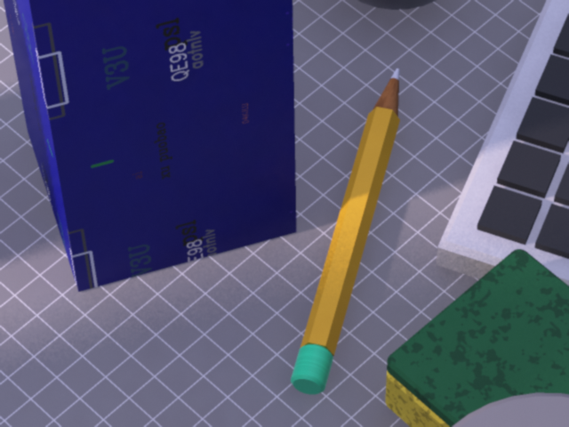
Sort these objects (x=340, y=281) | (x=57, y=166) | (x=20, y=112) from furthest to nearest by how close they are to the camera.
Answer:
(x=20, y=112) → (x=340, y=281) → (x=57, y=166)

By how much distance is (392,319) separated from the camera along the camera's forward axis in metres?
0.679

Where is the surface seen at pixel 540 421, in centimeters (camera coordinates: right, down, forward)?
(5.9, 4.7, 49.7)

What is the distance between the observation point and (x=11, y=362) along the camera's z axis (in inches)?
26.47

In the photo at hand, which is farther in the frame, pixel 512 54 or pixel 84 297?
pixel 512 54

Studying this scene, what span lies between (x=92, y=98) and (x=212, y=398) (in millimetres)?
108

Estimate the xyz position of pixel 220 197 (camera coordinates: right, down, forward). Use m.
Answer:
(-0.020, -0.005, 0.669)

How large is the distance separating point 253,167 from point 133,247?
4.7cm

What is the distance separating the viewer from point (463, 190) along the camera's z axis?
0.692 meters

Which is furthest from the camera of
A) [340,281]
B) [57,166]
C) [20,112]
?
[20,112]

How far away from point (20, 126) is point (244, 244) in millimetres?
90

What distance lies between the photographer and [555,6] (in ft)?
2.404

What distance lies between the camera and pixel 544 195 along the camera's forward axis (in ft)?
2.251

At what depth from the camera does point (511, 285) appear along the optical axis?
654mm

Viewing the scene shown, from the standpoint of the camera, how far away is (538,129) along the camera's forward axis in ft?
2.295

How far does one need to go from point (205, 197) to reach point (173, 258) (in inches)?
1.21

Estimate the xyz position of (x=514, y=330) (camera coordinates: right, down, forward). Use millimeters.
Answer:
(68, 35, 645)

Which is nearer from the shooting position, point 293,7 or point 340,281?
point 340,281

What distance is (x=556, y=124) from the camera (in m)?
0.700

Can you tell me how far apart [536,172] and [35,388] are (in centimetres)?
17.1

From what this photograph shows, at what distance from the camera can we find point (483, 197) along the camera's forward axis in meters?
0.688

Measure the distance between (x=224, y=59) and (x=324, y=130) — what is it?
0.367ft
